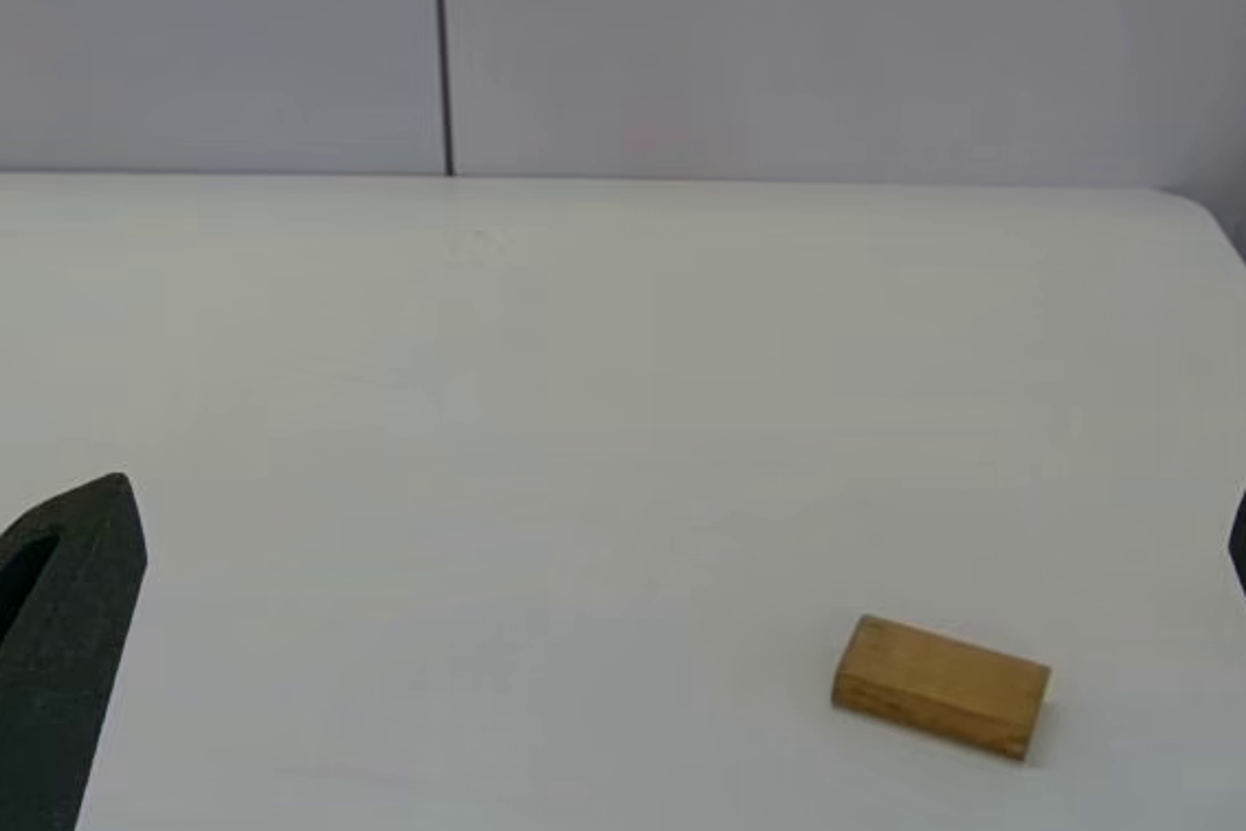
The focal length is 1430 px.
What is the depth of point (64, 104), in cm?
69.8
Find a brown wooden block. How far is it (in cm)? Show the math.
Pixel: (915, 678)
Opposite edges: (842, 657), (1038, 714)
Apparent size = sqrt((1038 - 842)**2 + (714 - 657)**2) = 204 px
Physical size ~ 5.8 cm
Depth = focal length * physical size / apparent size = 1430 * 5.8 / 204 = 40.7 cm
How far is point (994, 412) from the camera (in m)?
0.552
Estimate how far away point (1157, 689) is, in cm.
43.1
